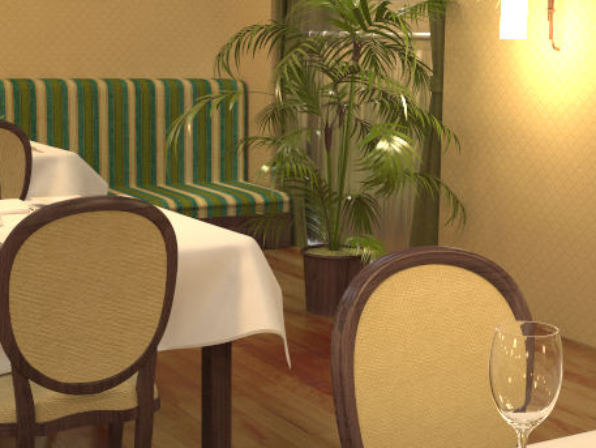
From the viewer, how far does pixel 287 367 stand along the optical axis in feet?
15.3

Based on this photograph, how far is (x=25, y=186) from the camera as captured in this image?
199 inches

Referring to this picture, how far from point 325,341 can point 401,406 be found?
3.13m

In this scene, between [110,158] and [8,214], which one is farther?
[110,158]

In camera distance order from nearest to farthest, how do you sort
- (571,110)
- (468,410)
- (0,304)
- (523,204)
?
(468,410)
(0,304)
(571,110)
(523,204)

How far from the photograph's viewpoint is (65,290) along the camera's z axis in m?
2.67

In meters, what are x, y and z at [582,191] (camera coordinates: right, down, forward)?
(1.24, -0.14, 4.99)

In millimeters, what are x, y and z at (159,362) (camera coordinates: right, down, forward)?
(-556, 559, 4728)

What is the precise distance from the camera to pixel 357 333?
192 centimetres

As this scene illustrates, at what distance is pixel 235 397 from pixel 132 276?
5.32 ft

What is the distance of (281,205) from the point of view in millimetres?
7228

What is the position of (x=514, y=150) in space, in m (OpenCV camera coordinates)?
(1.02, -0.34, 5.37)

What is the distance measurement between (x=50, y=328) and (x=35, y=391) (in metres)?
0.19

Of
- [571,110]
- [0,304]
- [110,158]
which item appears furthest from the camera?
[110,158]

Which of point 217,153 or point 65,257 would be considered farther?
point 217,153

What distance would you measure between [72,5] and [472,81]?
112 inches

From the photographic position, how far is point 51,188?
17.4 ft

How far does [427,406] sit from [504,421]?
18 cm

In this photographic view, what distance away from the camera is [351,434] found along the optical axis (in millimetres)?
1892

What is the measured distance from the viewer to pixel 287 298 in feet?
19.3

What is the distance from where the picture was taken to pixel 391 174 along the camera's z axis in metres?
5.28

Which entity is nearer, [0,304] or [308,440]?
[0,304]

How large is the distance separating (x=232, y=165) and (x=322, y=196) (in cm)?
238
